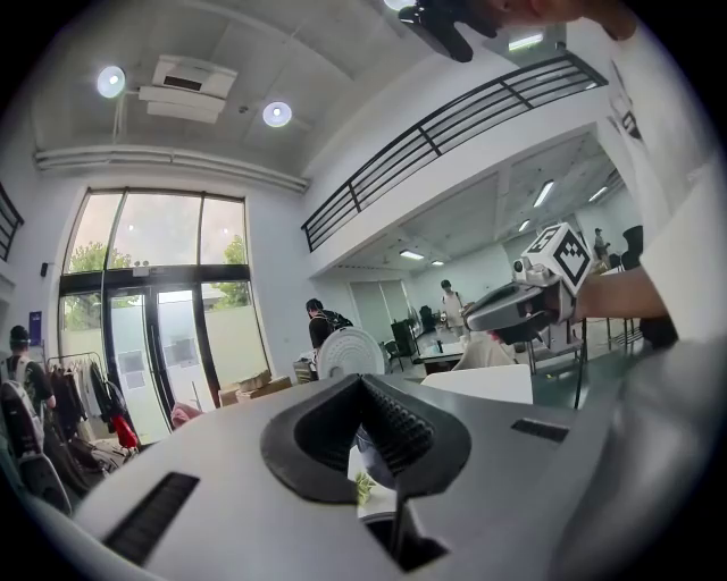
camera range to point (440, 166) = 1.74 meters
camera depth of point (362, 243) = 2.74 meters
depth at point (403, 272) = 6.32 meters
